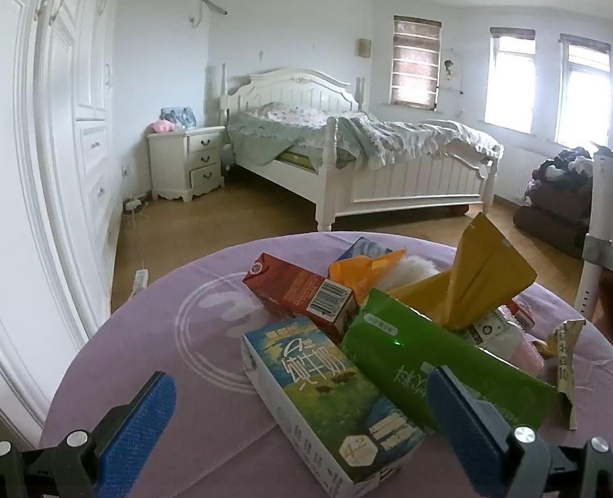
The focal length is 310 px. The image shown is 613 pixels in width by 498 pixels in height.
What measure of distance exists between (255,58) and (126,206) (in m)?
2.168

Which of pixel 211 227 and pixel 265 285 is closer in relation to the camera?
pixel 265 285

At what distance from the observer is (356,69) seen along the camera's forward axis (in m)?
3.600

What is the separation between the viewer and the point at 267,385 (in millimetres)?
167

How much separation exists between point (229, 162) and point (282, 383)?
3025 millimetres

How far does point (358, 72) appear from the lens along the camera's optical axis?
11.926 ft

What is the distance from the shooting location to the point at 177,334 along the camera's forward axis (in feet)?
0.750

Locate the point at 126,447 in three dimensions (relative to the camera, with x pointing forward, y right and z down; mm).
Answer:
(63, -51, 54)

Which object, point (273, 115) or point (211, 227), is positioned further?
point (273, 115)

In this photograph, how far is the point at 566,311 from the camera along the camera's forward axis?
0.285 meters

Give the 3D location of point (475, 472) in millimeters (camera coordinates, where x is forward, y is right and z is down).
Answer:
(58, 47, 58)

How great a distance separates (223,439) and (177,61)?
315.6 cm

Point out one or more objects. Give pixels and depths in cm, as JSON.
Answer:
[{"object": "blue-and-green milk carton", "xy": [334, 403], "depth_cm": 14.3}, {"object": "nightstand", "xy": [188, 161], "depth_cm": 233.8}, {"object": "orange wrapper", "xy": [361, 269], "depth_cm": 26.1}, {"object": "white bed", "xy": [359, 150], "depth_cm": 161.5}, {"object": "red drink carton", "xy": [299, 292], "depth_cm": 22.3}, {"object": "tall yellow bag", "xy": [484, 277], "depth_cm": 18.1}]

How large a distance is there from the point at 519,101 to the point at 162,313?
4.099 m

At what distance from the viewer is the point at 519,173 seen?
9.495ft

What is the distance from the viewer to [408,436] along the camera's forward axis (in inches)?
4.87

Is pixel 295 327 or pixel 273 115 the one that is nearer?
pixel 295 327

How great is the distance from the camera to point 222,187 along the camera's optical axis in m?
2.808
